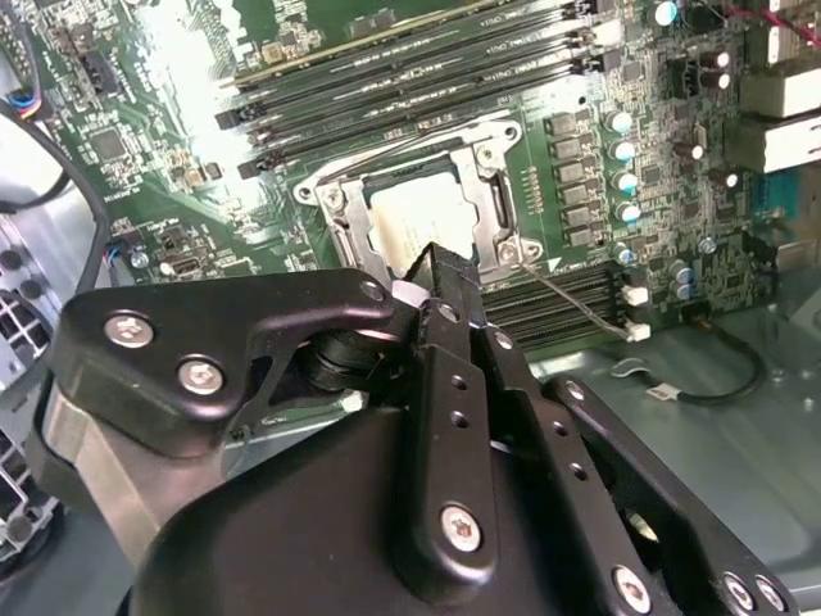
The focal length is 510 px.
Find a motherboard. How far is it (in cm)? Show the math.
Position in the image: (543, 137)
Endpoints: (90, 177), (761, 177)
Apparent size = 761 - 90 = 671 px
Real size: about 30.3 cm
Depth = focal length * real size / apparent size = 510 * 30.3 / 671 = 23.0 cm
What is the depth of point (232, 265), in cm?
24.6
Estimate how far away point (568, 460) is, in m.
0.088
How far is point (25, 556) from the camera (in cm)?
23.8
